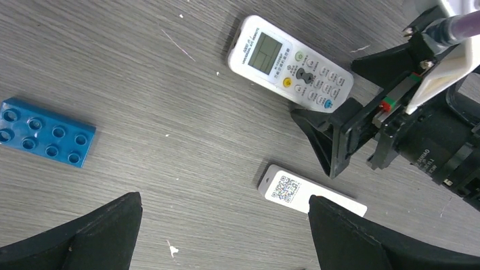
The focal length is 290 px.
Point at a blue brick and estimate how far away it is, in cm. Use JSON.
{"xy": [32, 130], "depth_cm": 21.3}
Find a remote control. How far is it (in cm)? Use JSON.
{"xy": [270, 57], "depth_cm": 25.7}
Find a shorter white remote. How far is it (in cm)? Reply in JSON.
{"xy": [286, 189], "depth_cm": 31.2}
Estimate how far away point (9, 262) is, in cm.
6.1
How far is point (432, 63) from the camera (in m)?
0.156
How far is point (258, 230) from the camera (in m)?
0.346
